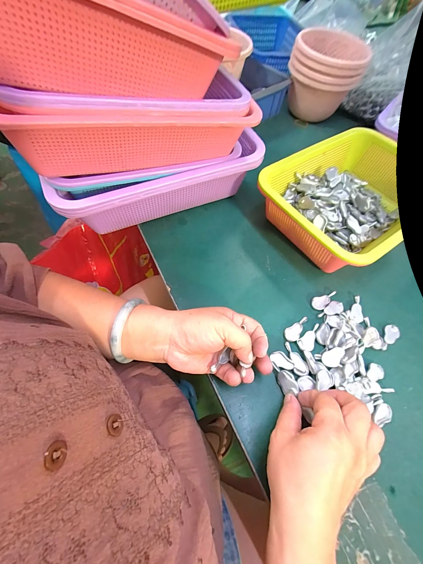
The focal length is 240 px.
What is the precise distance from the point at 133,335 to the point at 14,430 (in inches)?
4.93

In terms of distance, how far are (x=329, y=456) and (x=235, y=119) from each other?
0.35 meters

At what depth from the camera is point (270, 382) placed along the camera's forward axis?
0.28m

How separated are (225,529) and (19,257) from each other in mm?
422

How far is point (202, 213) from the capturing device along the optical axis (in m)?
0.41

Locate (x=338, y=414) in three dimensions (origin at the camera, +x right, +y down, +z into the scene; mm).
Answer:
(111, 116, 211)

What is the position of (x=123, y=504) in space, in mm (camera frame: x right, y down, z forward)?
(-48, 122, 133)

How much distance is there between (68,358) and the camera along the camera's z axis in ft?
0.54

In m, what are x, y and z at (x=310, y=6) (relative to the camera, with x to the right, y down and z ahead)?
(0.286, -0.793, 0.696)

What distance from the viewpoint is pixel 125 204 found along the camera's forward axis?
1.004 ft

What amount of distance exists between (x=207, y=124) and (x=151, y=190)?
10.1 centimetres

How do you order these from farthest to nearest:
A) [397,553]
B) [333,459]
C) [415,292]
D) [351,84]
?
[351,84]
[415,292]
[397,553]
[333,459]

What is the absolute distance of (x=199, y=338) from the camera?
224 mm

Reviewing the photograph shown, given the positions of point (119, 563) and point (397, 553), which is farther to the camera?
point (397, 553)

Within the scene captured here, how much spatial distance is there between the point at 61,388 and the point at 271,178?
0.35 meters

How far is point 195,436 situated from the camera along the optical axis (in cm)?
25.3

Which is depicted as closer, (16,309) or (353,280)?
(16,309)

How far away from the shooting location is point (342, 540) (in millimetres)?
219

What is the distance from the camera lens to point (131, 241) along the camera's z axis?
65.4cm

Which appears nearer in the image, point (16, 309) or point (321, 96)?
point (16, 309)

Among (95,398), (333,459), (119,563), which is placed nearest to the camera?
(119,563)

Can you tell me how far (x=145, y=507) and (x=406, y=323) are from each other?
14.30 inches

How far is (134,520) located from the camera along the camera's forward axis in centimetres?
13.0
